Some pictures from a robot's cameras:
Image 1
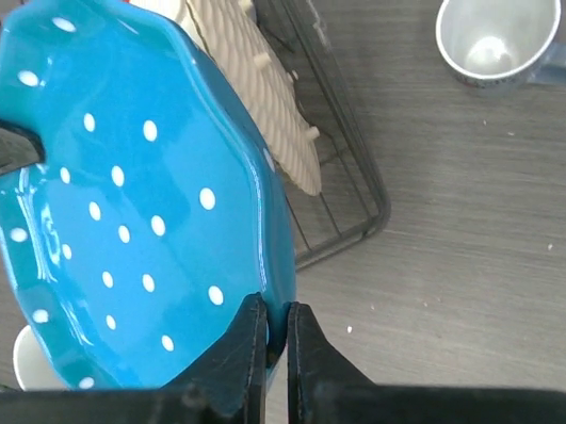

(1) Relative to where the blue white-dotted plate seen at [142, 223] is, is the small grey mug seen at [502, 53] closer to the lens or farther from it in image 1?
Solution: Farther.
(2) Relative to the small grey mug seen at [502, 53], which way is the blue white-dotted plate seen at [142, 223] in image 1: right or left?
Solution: Left.
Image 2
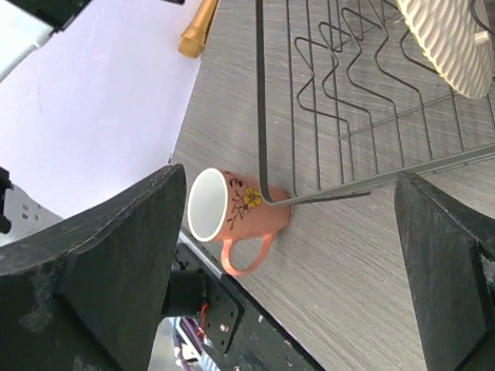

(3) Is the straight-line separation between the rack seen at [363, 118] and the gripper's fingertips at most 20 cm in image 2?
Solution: No.
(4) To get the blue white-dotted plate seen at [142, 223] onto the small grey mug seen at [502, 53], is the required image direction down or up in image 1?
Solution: Up.
